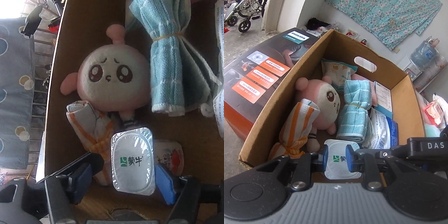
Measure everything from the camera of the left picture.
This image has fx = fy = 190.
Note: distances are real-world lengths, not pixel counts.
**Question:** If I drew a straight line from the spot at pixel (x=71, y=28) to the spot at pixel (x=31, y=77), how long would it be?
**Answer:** 2.28 meters.

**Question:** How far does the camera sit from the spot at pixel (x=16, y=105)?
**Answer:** 2.20 meters.

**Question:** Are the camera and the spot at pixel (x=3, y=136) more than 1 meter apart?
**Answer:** Yes.

